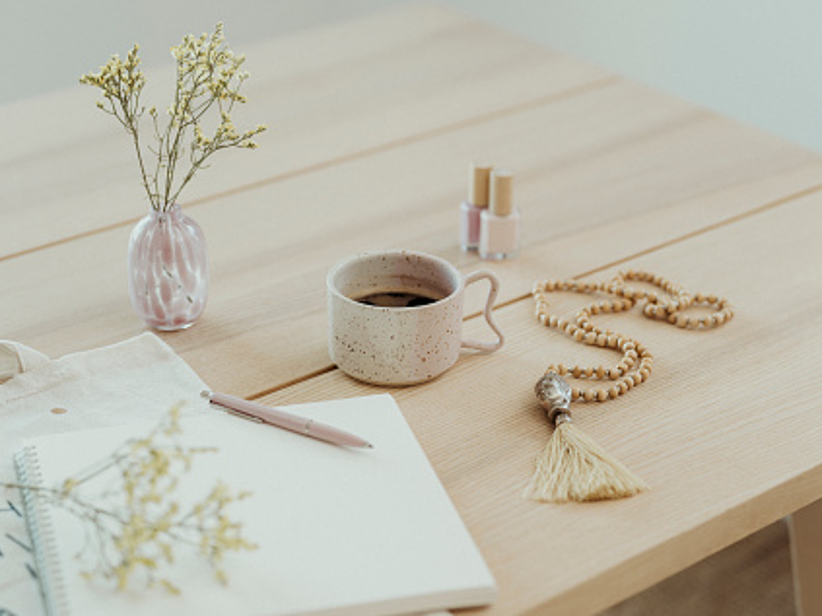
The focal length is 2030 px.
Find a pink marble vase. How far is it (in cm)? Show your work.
Location: (168, 271)
Endpoints: (168, 210), (170, 329)
Span in pixels = √((170 − 168)² + (329 − 210)²) = 119 px
Actual span ≈ 9.5 cm
Depth = focal length × actual span ÷ span in pixels = 2030 × 9.5 ÷ 119 = 162.1 cm
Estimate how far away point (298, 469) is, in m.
1.432
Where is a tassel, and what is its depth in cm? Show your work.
Location: (574, 457)
Endpoints: (537, 383), (597, 498)
Span in pixels = √((597 − 537)² + (498 − 383)²) = 130 px
Actual span ≈ 9.2 cm
Depth = focal length × actual span ÷ span in pixels = 2030 × 9.2 ÷ 130 = 143.7 cm
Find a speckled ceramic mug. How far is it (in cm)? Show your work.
Location: (401, 315)
Endpoints: (331, 319), (490, 311)
Span in pixels = √((490 − 331)² + (319 − 311)²) = 159 px
Actual span ≈ 12.2 cm
Depth = focal length × actual span ÷ span in pixels = 2030 × 12.2 ÷ 159 = 155.8 cm
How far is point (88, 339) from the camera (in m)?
1.633
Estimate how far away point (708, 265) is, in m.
1.754
